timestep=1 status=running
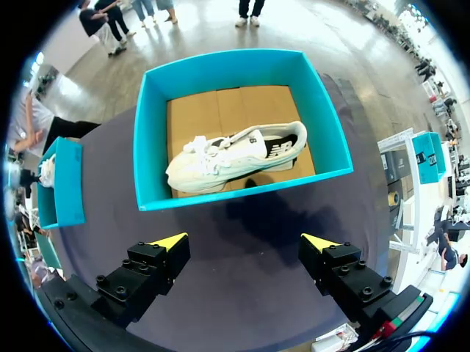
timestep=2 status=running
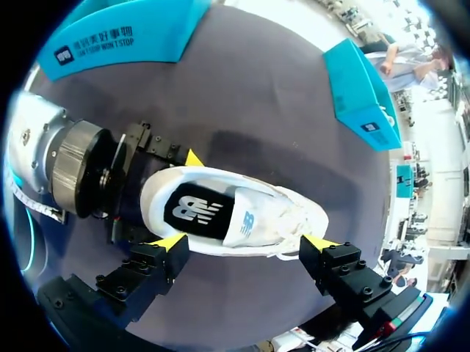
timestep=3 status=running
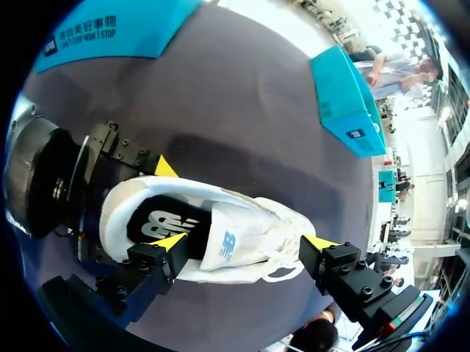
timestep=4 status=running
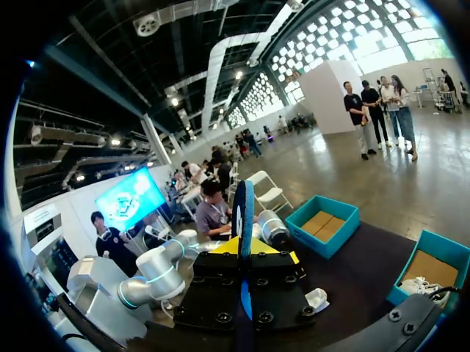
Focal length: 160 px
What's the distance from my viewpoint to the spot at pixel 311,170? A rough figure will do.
Close to 358 cm.
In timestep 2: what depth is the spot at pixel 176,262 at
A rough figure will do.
8 cm or so.
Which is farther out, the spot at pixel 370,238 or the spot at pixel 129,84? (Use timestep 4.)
Probably the spot at pixel 129,84.
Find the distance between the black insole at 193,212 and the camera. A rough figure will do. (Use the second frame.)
Approximately 17 cm.
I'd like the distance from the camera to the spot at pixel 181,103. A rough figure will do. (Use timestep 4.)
Depth: 659 cm.
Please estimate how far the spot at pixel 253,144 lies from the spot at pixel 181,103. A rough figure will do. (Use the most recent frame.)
Just about 416 cm.
